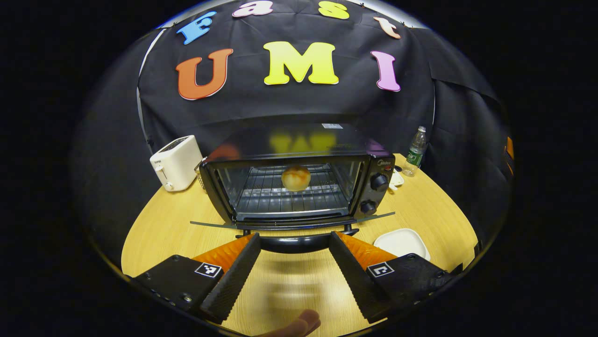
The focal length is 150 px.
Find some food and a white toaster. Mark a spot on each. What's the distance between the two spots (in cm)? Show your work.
Food: at (295, 177), depth: about 32.0 cm
White toaster: at (175, 160), depth: about 34.7 cm
Gap in the image plane: about 37.6 cm
Depth gap = 34.7 - 32.0 = 2.7 cm
Straight-line distance = sqrt(gap in the image plane^2 + depth gap^2) = sqrt(37.6^2 + 2.7^2) = 37.7 cm
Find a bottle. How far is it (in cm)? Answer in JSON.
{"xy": [418, 146], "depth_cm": 37.3}
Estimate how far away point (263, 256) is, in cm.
24.0
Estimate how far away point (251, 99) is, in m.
0.53
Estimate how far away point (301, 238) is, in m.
0.14
